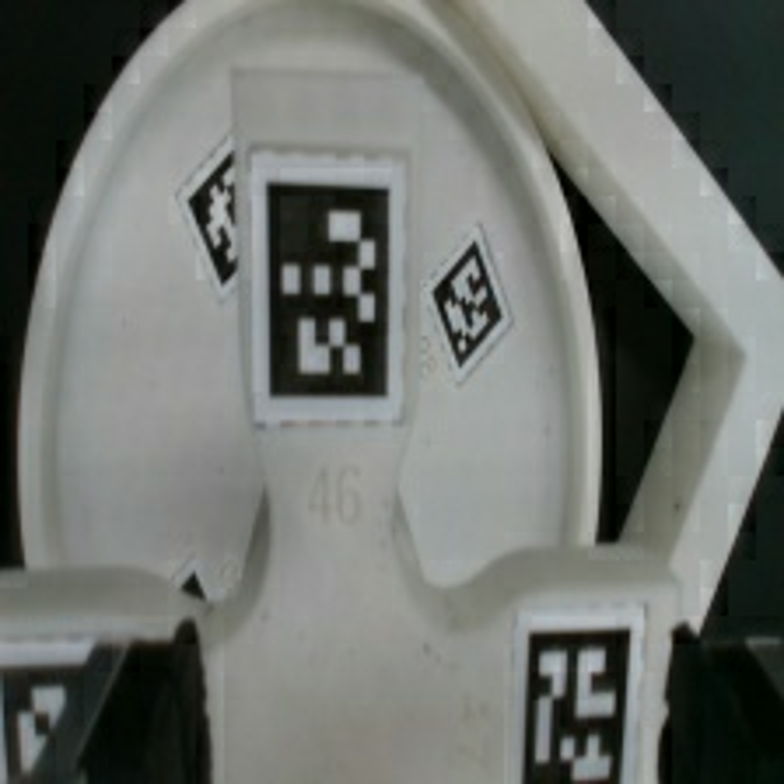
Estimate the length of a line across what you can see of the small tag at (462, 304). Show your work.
Actual size ~ 2.6 cm
Endpoints: (434, 314), (501, 292)
Apparent size = sqrt((501 - 434)**2 + (314 - 292)**2) = 71 px
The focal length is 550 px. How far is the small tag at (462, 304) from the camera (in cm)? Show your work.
Distance from the camera = focal length * actual size / apparent size = 550 * 2.6 / 71 = 20.1 cm
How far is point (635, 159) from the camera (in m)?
0.187
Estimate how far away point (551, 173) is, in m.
0.196
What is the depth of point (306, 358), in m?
0.091
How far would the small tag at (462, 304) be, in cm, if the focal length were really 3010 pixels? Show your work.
Distance from the camera = focal length * actual size / apparent size = 3010 * 2.6 / 71 = 110.2 cm
